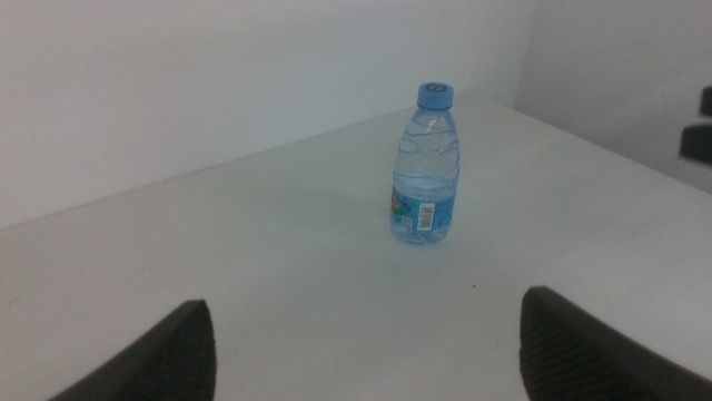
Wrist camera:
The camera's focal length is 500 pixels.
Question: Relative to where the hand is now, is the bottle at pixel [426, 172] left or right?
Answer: I'd say right.

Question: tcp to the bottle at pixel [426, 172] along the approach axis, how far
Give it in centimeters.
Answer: Approx. 35.4cm.

